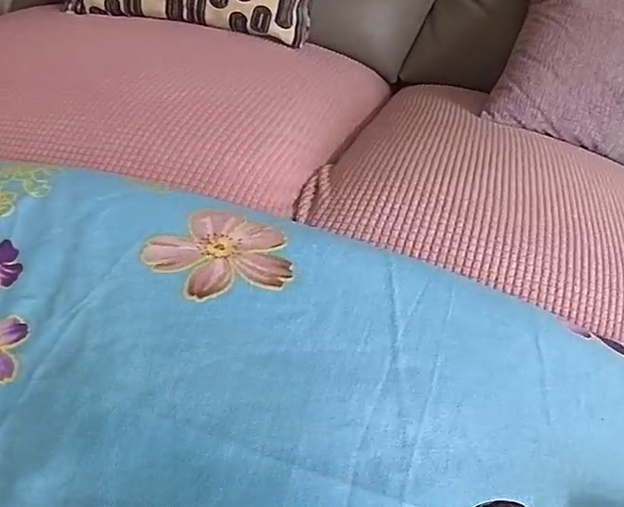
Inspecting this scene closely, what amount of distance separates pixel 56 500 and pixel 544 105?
66.4 cm

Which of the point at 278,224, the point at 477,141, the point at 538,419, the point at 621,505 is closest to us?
the point at 621,505

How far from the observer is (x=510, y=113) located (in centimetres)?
67.0

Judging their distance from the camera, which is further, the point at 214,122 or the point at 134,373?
the point at 214,122

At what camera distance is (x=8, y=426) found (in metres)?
0.212

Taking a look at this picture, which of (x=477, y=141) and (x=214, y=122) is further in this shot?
(x=477, y=141)

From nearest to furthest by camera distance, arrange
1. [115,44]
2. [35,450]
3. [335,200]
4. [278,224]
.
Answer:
[35,450] < [278,224] < [335,200] < [115,44]

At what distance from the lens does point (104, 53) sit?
0.607 m

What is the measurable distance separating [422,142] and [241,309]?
33.2 cm

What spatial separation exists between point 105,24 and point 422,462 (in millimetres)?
707

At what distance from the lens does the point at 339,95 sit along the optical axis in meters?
0.710

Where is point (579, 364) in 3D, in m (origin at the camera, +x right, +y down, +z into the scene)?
(0.159, 0.063, 0.308)

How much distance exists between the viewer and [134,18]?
0.727 metres

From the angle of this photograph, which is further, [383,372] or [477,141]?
[477,141]

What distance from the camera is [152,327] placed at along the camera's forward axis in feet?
0.892

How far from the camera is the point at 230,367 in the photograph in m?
0.260

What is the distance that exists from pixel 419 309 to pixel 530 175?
293mm

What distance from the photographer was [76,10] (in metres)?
0.741

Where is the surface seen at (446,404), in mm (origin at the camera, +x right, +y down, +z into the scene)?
(65, 73, 263)

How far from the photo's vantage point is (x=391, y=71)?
890 millimetres

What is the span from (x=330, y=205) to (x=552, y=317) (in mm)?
199

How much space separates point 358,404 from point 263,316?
71mm

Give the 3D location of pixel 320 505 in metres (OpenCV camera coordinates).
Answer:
(0.001, 0.097, 0.207)
